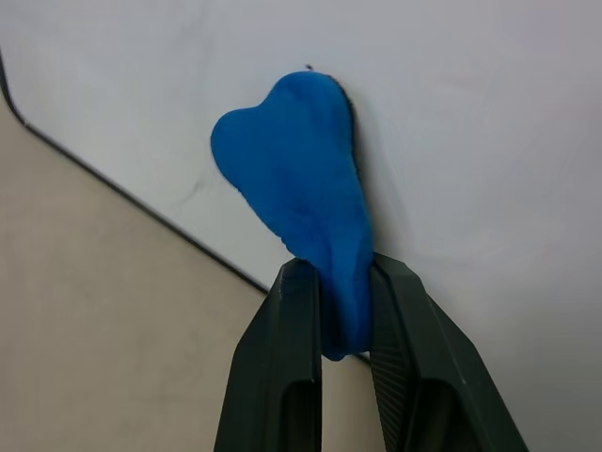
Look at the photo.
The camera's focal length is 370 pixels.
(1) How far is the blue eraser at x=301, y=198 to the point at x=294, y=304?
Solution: Roughly 0.028 m in a straight line.
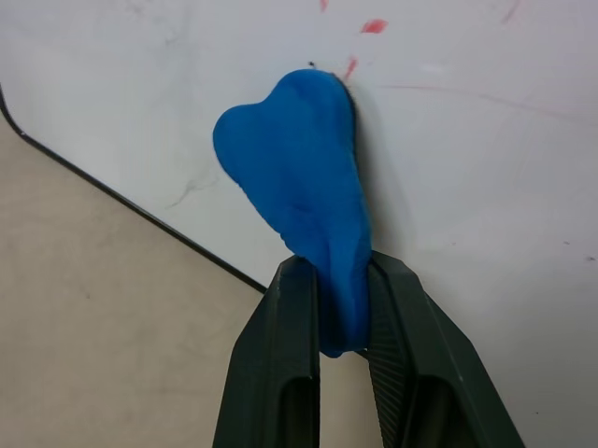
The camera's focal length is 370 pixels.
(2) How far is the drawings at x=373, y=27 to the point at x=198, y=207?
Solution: Roughly 0.087 m in a straight line.
